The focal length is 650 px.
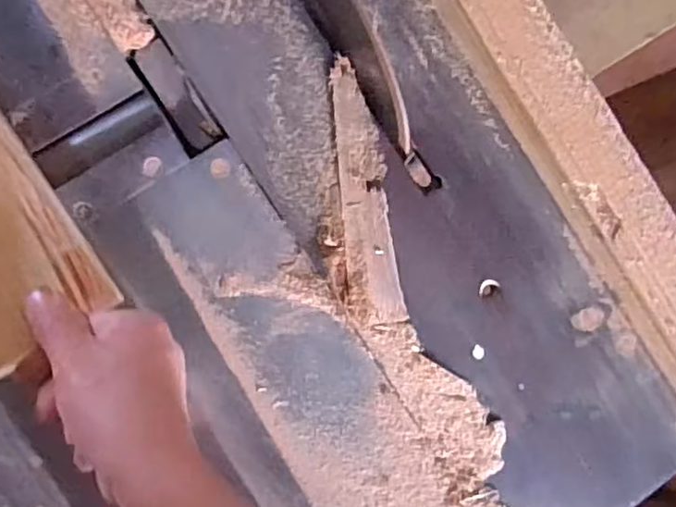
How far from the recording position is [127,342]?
35.9 centimetres

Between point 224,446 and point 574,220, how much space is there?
291 millimetres

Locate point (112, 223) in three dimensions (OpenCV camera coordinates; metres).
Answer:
(-0.148, -0.020, 0.429)

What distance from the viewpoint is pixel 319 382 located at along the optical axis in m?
0.442

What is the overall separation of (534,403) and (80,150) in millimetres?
355

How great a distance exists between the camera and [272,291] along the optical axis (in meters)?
0.441

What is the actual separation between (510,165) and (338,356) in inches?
7.20

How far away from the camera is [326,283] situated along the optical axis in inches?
17.41

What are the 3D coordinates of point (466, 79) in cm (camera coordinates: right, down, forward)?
(9.2, -12.5, 46.0)

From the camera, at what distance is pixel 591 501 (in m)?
0.462

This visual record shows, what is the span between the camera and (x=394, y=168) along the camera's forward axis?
451 millimetres

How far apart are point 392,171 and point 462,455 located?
0.204m

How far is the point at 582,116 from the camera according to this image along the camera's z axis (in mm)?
427

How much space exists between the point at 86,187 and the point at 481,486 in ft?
1.104

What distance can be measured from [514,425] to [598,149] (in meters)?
0.199

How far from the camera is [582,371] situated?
46.2 centimetres

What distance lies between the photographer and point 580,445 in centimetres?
45.9

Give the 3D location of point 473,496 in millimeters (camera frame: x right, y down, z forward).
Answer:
(95, 170, 449)
